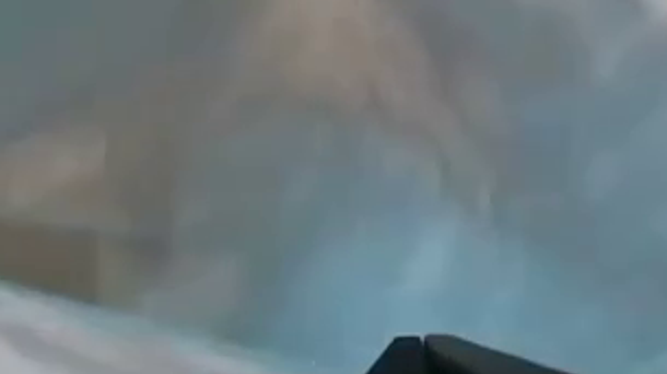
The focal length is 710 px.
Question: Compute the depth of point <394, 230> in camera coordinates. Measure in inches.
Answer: Around 13 in

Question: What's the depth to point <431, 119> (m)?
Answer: Around 0.33 m

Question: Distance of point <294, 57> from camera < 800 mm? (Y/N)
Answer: Y

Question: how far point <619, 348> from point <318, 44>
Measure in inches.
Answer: Around 8 in

